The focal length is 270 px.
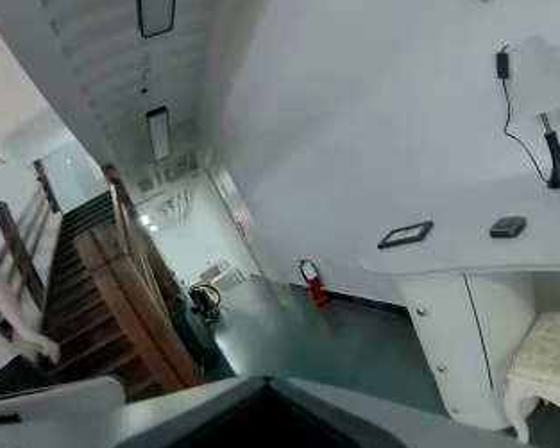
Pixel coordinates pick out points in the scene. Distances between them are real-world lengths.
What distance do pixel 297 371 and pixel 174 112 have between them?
3.119 meters

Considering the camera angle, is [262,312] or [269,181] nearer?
[269,181]

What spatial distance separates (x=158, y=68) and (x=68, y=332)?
264.4 cm

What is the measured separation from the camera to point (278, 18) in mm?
1374

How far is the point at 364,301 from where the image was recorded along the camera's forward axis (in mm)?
2039

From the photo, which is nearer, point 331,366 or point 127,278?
point 127,278

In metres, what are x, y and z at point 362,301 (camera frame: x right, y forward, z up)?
(0.663, 2.068, -0.617)

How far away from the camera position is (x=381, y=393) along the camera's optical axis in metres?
1.161

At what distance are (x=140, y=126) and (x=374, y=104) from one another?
283.0 centimetres

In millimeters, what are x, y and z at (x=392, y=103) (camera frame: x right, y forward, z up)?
(479, 1079, 521)

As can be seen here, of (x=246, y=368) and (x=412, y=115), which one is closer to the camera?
(x=412, y=115)

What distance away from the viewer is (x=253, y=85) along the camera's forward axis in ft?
6.396

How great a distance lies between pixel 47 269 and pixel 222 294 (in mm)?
2588

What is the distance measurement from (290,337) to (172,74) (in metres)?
2.699

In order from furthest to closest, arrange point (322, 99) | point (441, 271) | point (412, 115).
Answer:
1. point (322, 99)
2. point (412, 115)
3. point (441, 271)

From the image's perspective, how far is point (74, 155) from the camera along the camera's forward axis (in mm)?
3773

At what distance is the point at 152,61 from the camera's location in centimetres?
208.4

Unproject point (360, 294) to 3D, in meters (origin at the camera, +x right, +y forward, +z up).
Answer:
(0.637, 2.044, -0.551)

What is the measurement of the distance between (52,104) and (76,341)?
2042 millimetres

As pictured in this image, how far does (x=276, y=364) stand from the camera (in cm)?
189.1

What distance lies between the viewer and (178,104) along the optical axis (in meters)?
2.996

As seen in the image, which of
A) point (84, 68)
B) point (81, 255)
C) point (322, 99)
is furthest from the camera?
point (84, 68)

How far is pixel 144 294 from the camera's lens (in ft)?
3.226
